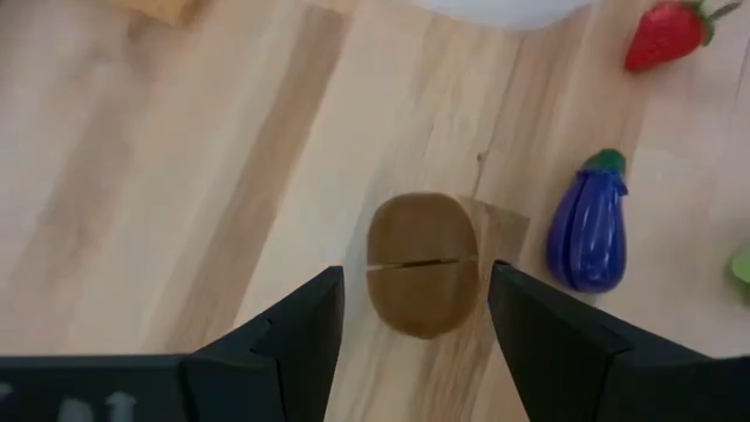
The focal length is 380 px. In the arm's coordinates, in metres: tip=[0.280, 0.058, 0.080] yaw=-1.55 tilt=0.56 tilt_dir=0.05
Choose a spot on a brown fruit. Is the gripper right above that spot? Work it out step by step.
Brown fruit: at (423, 264)
Spot straight below the gripper: (406, 285)
Gap right in the picture ≈ 0.007 m
Gap up in the picture ≈ 0.009 m
Picture right, in the arm's axes = (cos(yaw), sin(yaw)) = (cos(-1.55), sin(-1.55)) = (0.021, -1.000)
Picture up, in the arm's axes = (-sin(yaw), cos(yaw)) = (1.000, 0.021)
Move = gap right × picture right + gap up × picture up = 0.007 × (0.021, -1.000) + 0.009 × (1.000, 0.021) = (0.009, -0.007) m
Target = tip + move = (0.280, 0.058) + (0.009, -0.007) = (0.289, 0.051) m
Distance to move = √(0.009² + (-0.007)²) = 0.011 m
Lined up (within 0.02 m)? 0.011 < 0.02, so yes
